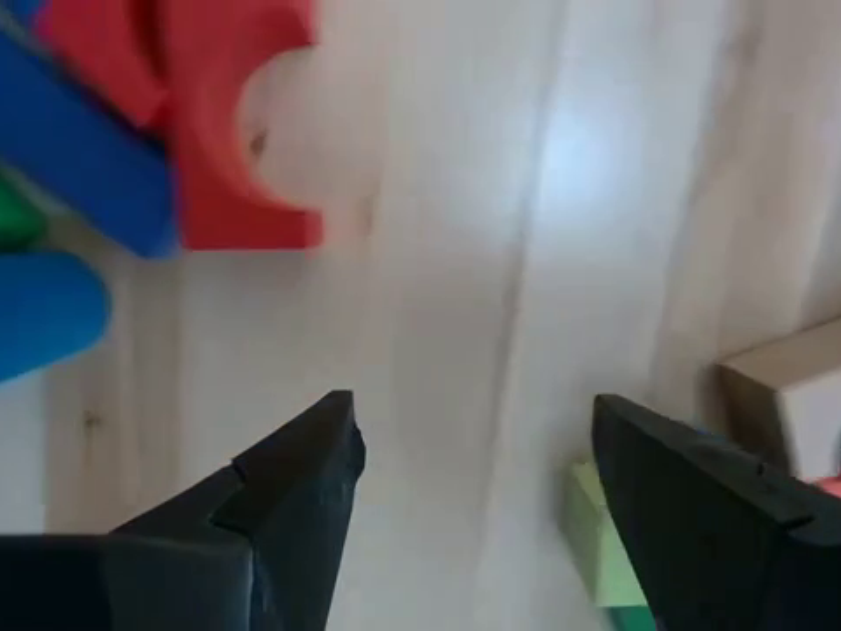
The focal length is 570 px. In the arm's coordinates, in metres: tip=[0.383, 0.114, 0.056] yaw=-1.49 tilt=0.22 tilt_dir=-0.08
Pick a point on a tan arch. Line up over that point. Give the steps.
Tan arch: pixel (838, 379)
Spot straight below the gripper: (455, 354)
Offset right in the image ~ 0.096 m
Offset up in the image ~ -0.001 m
Image right, in the arm's axes = (cos(yaw), sin(yaw)) = (cos(-1.49), sin(-1.49)) = (0.081, -0.997)
Image up, in the arm's axes = (-sin(yaw), cos(yaw)) = (0.997, 0.081)
Move = offset right * image right + offset up * image up = 0.096 * (0.081, -0.997) + (-0.001) * (0.997, 0.081) = (0.007, -0.096) m
New position = tip + move = (0.383, 0.114) + (0.007, -0.096) = (0.390, 0.018) m
Length of the move = sqrt(0.007**2 + (-0.096)**2) = 0.096 m
Lined up to begin with (within 0.02 m)? 0.096 >= 0.02, so no
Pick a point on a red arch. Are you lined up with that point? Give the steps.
Red arch: pixel (216, 130)
Spot straight below the gripper: (455, 354)
Offset right in the image ~ -0.059 m
Offset up in the image ~ 0.058 m
Image right, in the arm's axes = (cos(yaw), sin(yaw)) = (cos(-1.49), sin(-1.49)) = (0.081, -0.997)
Image up, in the arm's axes = (-sin(yaw), cos(yaw)) = (0.997, 0.081)
Move = offset right * image right + offset up * image up = -0.059 * (0.081, -0.997) + 0.058 * (0.997, 0.081) = (0.053, 0.064) m
New position = tip + move = (0.383, 0.114) + (0.053, 0.064) = (0.436, 0.178) m
Length of the move = sqrt(0.053**2 + 0.064**2) = 0.083 m
Lined up (within 0.02 m)? 0.083 >= 0.02, so no
